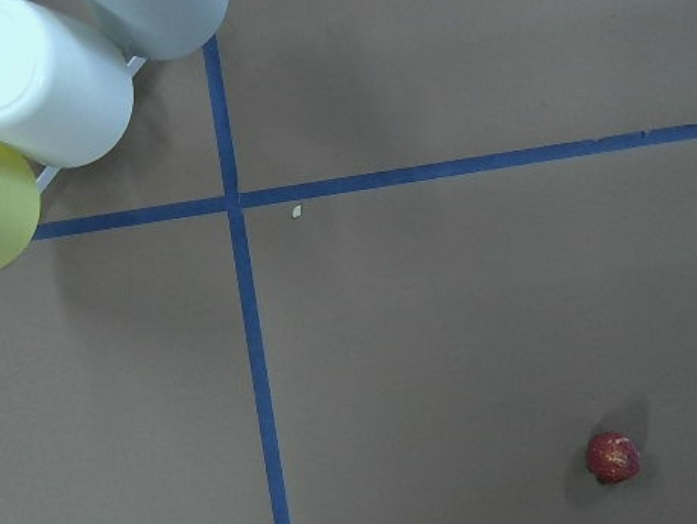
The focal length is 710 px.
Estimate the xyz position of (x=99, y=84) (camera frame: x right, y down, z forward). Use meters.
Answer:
(-0.117, -0.083, 0.333)

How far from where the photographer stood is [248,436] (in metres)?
0.44

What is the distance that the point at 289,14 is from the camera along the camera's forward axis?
452mm

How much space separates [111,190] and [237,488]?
0.666ft

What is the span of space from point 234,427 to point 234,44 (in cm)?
24.2

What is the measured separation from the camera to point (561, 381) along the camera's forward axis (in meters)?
0.44

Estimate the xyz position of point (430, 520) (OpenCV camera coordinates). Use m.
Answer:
(0.051, 0.162, 0.439)

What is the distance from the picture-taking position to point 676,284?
1.463 feet

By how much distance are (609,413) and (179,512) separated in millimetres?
276

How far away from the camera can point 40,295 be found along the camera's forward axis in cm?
44.4

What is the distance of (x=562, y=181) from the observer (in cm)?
44.8

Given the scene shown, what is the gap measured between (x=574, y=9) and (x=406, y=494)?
0.33m

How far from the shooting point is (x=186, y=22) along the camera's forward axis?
35.0 centimetres

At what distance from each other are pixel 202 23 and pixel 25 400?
0.26m

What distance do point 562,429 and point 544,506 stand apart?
0.163ft

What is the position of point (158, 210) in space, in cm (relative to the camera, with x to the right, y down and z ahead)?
(-12.0, -3.2, 44.7)

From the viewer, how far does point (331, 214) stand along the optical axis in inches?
17.61

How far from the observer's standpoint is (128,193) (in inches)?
17.60
